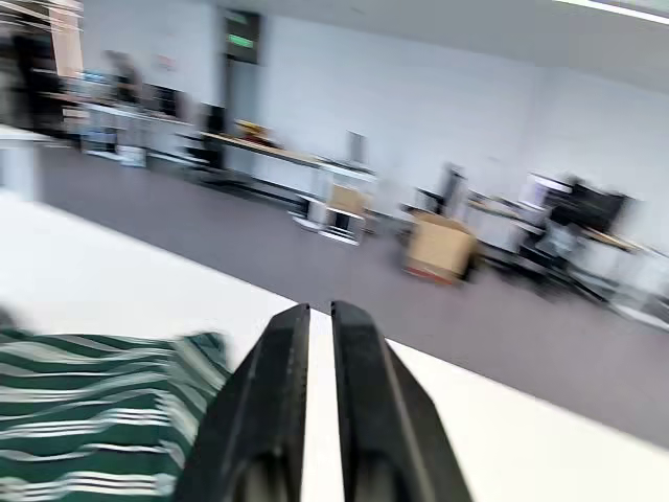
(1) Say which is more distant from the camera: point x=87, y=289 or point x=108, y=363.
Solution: point x=87, y=289
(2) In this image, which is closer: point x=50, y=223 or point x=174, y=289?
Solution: point x=174, y=289
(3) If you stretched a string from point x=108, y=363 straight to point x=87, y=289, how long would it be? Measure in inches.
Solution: 6.0 in
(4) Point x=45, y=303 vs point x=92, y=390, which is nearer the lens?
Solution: point x=92, y=390
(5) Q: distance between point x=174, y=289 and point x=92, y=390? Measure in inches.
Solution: 6.8 in
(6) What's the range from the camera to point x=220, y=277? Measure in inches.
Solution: 17.4 in
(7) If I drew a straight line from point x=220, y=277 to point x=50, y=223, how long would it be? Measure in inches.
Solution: 12.3 in
